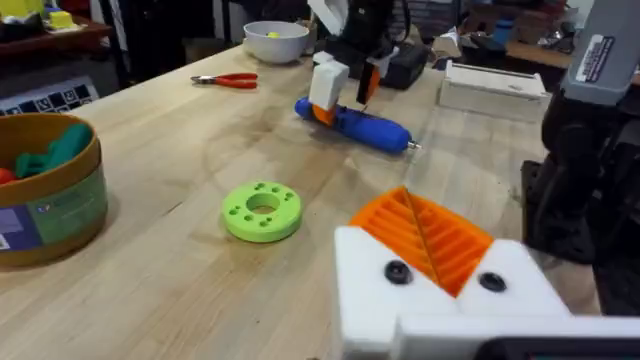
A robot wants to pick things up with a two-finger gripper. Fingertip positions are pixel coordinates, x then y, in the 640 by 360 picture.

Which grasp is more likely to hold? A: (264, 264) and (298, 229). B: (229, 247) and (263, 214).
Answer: B

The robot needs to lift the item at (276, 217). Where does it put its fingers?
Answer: [[262, 211], [280, 254]]

